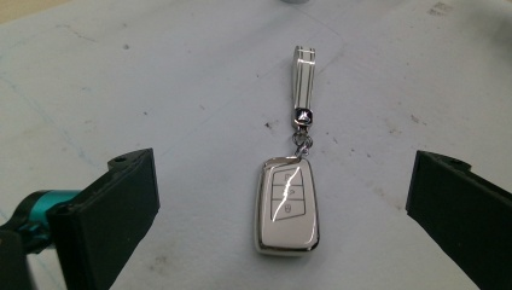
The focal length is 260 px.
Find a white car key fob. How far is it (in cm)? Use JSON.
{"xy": [286, 237], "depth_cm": 16.0}
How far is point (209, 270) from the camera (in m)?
0.158
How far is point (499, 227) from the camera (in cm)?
6.4
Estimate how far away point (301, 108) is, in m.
0.224
